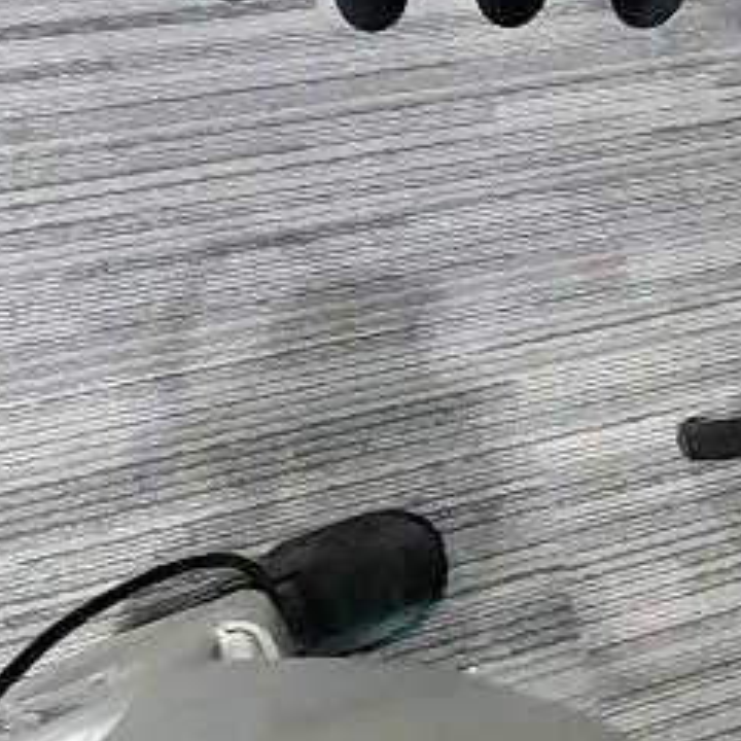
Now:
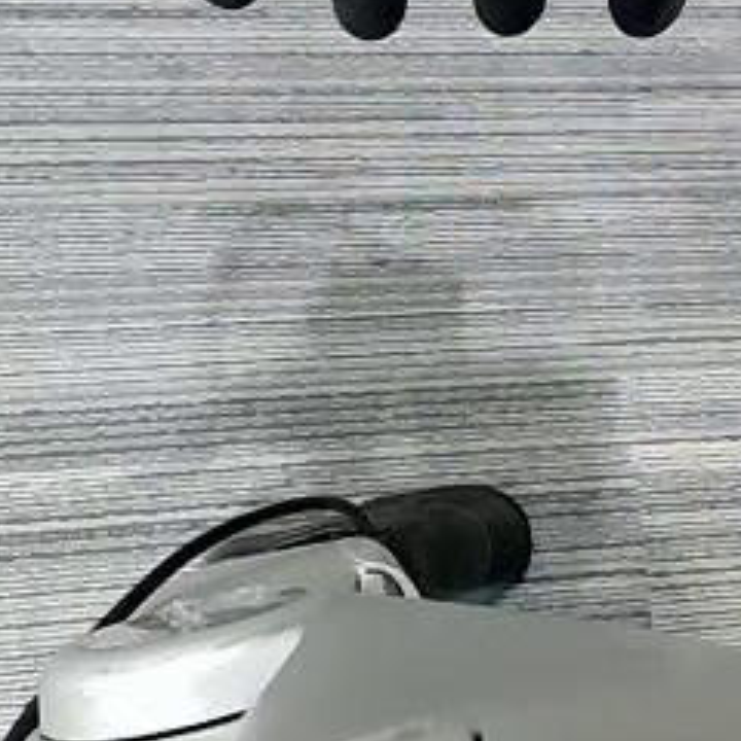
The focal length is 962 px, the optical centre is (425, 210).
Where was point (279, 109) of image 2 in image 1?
[136, 160]
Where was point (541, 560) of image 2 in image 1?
[459, 573]
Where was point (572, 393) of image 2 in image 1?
[471, 402]
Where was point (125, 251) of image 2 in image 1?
out of view
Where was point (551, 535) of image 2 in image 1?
[465, 547]
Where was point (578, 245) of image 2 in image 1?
[457, 254]
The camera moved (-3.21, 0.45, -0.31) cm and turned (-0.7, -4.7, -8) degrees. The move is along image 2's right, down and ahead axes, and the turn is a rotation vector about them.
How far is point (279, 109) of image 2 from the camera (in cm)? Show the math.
In image 1: (136, 160)
Lens distortion: small
Corrected for the turn = (136, 160) rotated by (0.7, 4.7, 8) degrees = (230, 116)
Disparity in x = 230 - 279 = -49 px
Pixels from centre = 230 - 425 = -195 px
Depth = (focal length * move right - pixels from centre * move ahead) / disparity = (962 * (-3.21) - (-195) * (-0.31)) / (-49) = (-3088.02 - 60.45) / (-49) = -3148.47 / (-49) = 64.3 cm
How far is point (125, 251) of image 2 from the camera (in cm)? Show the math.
In image 1: out of view, so can't triangulate
Estimated depth ≈ 61.1 cm
